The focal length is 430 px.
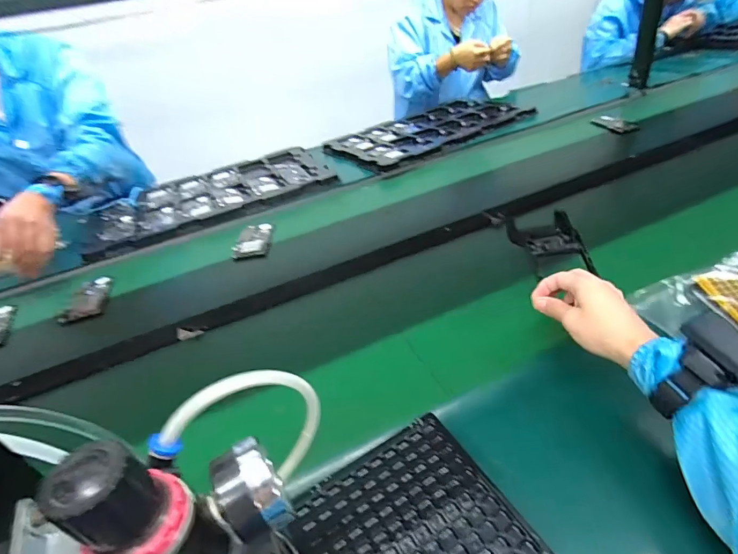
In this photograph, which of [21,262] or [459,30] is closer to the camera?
[21,262]

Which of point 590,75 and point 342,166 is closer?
point 342,166

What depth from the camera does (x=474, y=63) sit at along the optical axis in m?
1.37

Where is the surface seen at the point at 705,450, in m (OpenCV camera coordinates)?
(0.261, 0.134, 0.317)

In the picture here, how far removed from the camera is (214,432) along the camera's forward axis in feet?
1.50

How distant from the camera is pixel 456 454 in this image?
382 mm

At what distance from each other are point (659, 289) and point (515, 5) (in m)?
2.39

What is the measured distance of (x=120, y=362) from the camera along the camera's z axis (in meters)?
0.65

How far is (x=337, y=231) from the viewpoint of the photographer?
0.84 meters

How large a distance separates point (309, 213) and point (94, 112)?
23.53 inches

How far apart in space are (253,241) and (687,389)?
0.73 metres

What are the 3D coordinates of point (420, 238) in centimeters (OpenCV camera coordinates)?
(9.8, -7.2, 78.7)

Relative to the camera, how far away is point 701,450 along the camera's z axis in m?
0.32

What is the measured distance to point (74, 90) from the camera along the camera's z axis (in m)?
1.08

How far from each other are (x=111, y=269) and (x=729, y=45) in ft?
6.50

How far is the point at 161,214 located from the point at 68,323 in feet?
1.13

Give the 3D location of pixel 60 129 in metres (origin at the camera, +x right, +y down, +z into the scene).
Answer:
(-0.759, -0.365, 1.086)

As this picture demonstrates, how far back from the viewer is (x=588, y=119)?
1101 millimetres

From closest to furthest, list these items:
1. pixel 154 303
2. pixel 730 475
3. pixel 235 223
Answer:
pixel 730 475
pixel 154 303
pixel 235 223

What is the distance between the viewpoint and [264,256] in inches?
32.55

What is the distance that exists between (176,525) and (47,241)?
86.8 centimetres

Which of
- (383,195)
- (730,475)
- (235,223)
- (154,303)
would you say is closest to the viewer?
(730,475)

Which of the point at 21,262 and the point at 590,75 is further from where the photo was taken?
the point at 590,75
